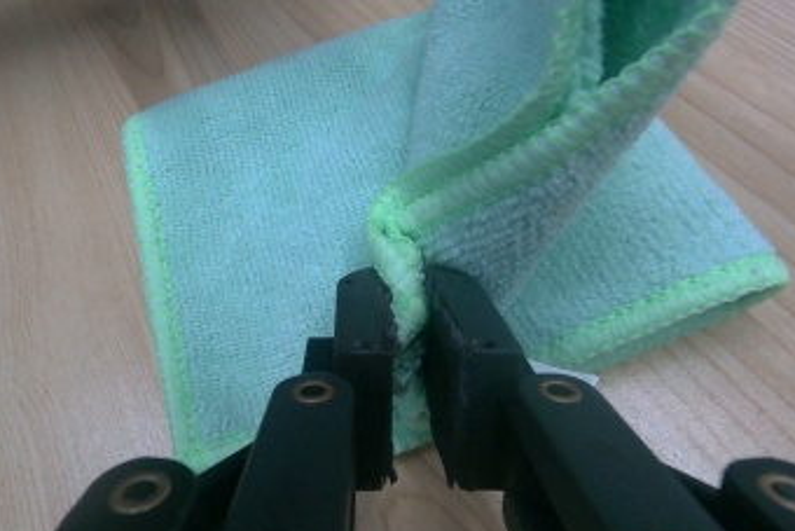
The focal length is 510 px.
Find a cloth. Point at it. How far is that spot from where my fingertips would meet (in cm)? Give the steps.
Where the fingertips would meet: pixel (399, 310), depth ~ 11.2 cm
Cloth: pixel (419, 146), depth ~ 11.1 cm
Forward = object depth - fingertip depth = 11.1 - 11.2 = -0.1 cm
Right of the fingertips ~ 0.4 cm
Down from the fingertips ~ -3.6 cm
Total distance = sqrt(forward**2 + right**2 + down**2) = sqrt((-0.1)**2 + 0.4**2 + (-3.6)**2) = 3.6 cm
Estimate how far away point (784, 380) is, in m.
0.10
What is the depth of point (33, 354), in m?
0.14
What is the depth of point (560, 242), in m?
0.10
